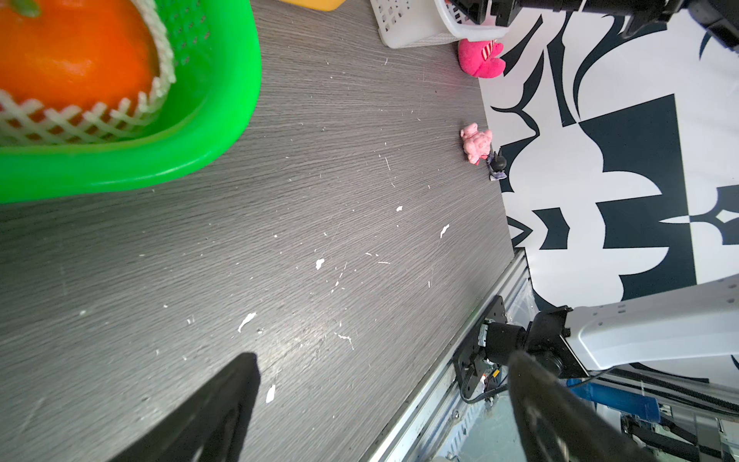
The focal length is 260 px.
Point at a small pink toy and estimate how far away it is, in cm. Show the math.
Pixel: (475, 142)
Edges: (462, 146), (492, 140)
Apparent size = √((492 − 462)² + (146 − 140)²) = 31 px
Physical size ≈ 5.6 cm
Distance from the camera = focal length × physical size / apparent size = 260 × 5.6 / 31 = 47.0 cm
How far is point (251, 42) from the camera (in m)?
0.123
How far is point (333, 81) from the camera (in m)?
0.286
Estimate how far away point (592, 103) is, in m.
0.525
